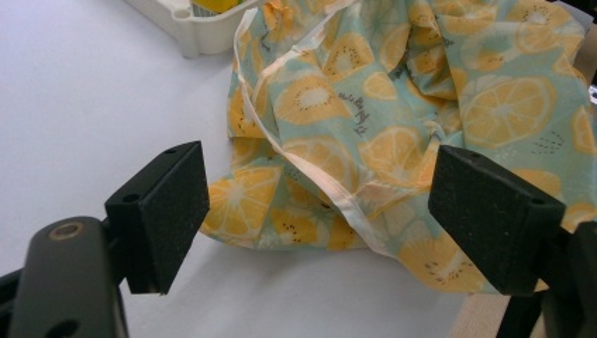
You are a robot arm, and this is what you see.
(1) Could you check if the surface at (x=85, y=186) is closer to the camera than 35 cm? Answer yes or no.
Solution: yes
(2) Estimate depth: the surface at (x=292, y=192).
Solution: 17.7 cm
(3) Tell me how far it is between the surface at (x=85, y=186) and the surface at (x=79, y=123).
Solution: 5.4 cm
